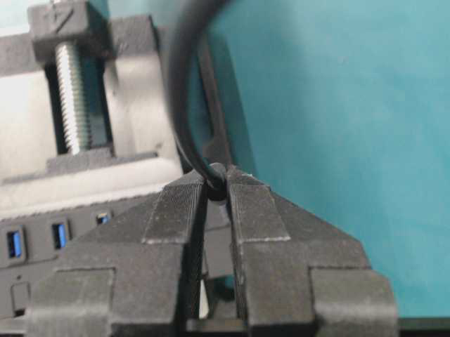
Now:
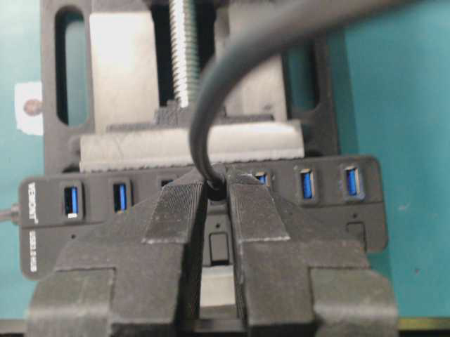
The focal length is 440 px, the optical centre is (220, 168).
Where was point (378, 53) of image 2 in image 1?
[267, 84]
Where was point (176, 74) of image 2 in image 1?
[66, 124]
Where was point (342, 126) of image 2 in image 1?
[240, 154]
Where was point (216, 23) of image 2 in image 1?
[105, 74]
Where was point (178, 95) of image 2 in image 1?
[69, 144]
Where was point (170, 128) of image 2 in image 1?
[60, 174]
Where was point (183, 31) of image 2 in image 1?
[70, 86]
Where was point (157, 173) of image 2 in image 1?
[48, 218]
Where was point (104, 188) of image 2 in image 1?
out of view
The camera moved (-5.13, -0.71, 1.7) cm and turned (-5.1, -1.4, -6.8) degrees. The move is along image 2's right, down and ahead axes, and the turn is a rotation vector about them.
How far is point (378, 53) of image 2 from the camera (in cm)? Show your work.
Match in image 1: (267, 84)
Lens distortion: small
Corrected for the turn = (267, 84) rotated by (5.1, 1.4, 6.8) degrees = (291, 49)
Shift in x = 291 - 378 = -87 px
Pixels from centre = 291 - 220 = 71 px
Depth = (focal length * move right - pixels from centre * move ahead) / shift = (440 * (-5.13) - 71 * 1.7) / (-87) = (-2257.2 - 120.7) / (-87) = -2377.9 / (-87) = 27.3 cm
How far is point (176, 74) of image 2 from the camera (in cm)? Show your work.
Match in image 1: (66, 124)
Lens distortion: small
Corrected for the turn = (66, 124) rotated by (5.1, 1.4, 6.8) degrees = (84, 67)
Shift in x = 84 - 176 = -92 px
Pixels from centre = 84 - 220 = -136 px
Depth = (focal length * move right - pixels from centre * move ahead) / shift = (440 * (-5.13) - (-136) * 1.7) / (-92) = (-2257.2 - (-231.2)) / (-92) = -2026 / (-92) = 22.0 cm
